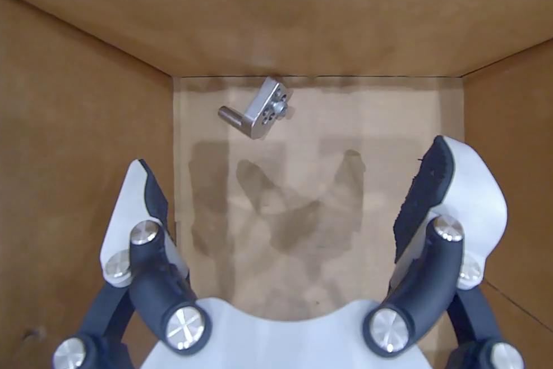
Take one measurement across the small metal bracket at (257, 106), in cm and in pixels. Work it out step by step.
True size ≈ 4.4 cm
Edges: (235, 127), (282, 83)
Apparent size = √((282 − 235)² + (127 − 83)²) = 64 px
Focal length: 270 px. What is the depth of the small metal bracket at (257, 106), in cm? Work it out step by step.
Distance from the camera = focal length × true size ÷ apparent size = 270 × 4.4 ÷ 64 = 18.6 cm
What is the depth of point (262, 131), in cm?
18.8
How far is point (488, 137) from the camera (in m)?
0.168
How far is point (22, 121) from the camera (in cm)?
8.8
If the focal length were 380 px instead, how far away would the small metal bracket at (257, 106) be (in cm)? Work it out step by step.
Distance from the camera = focal length × true size ÷ apparent size = 380 × 4.4 ÷ 64 = 26.1 cm
